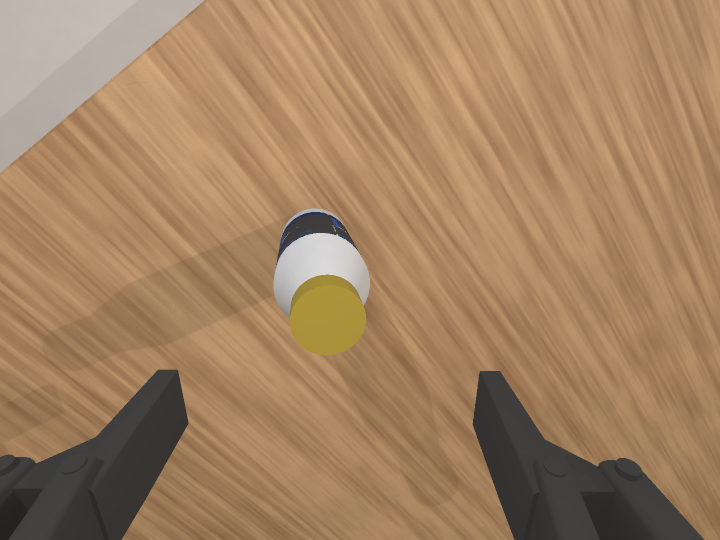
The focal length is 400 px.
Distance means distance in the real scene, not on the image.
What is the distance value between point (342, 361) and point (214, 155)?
0.579ft

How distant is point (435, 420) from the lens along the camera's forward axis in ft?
1.132

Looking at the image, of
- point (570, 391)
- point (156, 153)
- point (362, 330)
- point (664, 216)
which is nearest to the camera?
point (362, 330)

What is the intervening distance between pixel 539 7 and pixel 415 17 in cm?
8.3

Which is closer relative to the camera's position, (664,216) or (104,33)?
(664,216)

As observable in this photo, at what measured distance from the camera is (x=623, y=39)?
0.889 feet

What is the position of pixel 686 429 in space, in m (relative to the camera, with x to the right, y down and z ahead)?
(0.324, 0.158, 0.394)

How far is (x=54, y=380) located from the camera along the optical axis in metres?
0.285

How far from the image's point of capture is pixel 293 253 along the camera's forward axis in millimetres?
184

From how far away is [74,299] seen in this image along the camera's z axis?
0.270 m

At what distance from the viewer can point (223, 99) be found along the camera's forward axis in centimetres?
24.6

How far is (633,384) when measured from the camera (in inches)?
14.41

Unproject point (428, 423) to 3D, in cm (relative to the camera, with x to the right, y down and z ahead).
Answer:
(6.0, 13.3, 34.5)

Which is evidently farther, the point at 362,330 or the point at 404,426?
the point at 404,426

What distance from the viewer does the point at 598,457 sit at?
1.272ft

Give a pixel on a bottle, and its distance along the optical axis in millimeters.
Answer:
(324, 287), 151 millimeters

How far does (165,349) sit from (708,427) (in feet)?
1.682

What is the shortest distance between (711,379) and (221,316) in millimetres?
451
